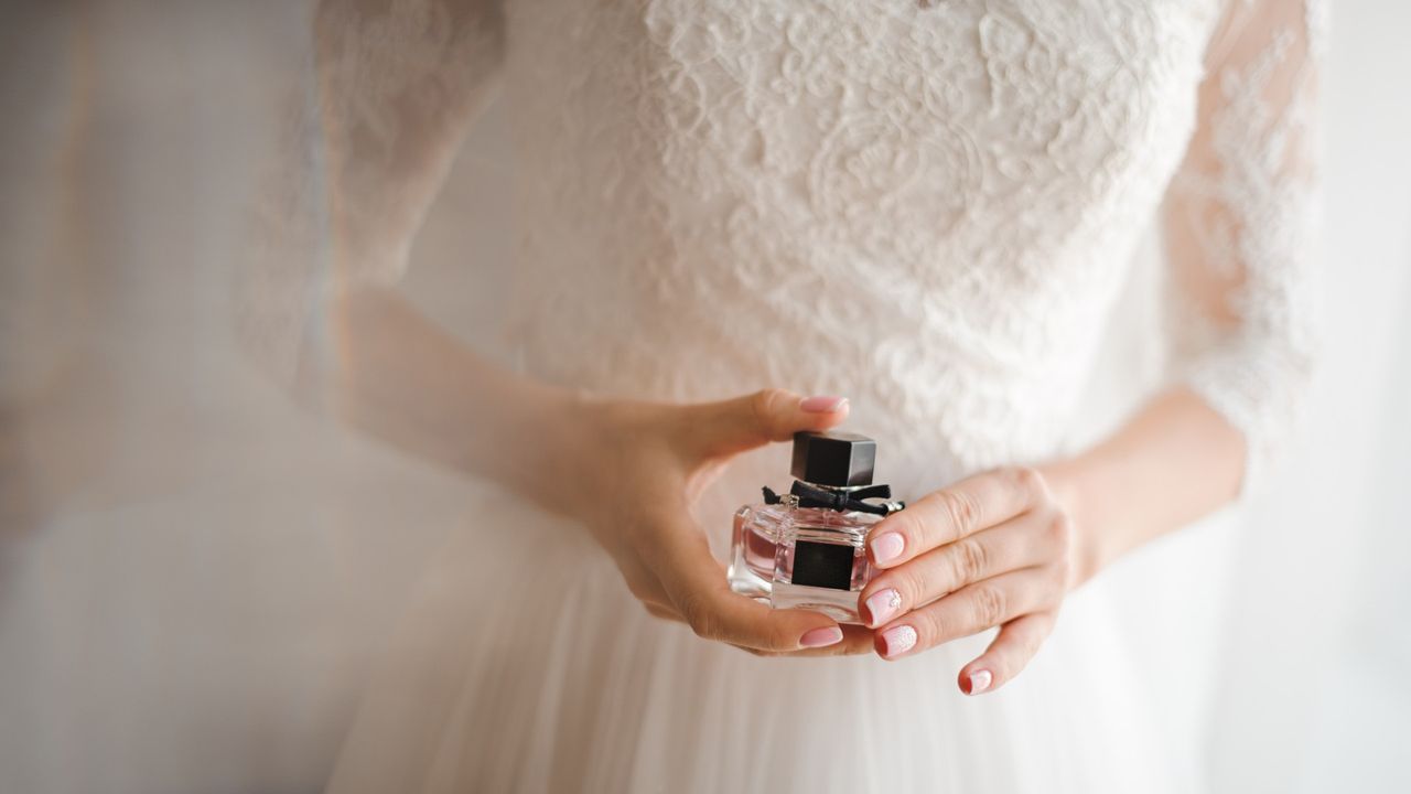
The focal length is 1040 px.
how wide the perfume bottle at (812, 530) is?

0.059 m or so.

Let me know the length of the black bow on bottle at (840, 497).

Roughly 0.059 m at its longest.

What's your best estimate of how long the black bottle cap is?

Approximately 0.033 m.

